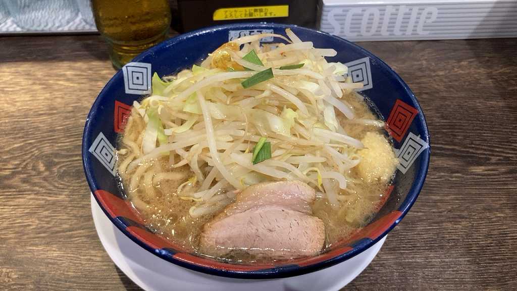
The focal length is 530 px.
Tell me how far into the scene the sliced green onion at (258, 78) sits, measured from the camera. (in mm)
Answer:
316 mm
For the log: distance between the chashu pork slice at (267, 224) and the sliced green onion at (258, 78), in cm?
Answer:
8.5 cm
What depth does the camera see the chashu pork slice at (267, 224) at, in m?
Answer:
0.299 m
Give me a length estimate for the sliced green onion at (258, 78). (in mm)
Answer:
20 mm
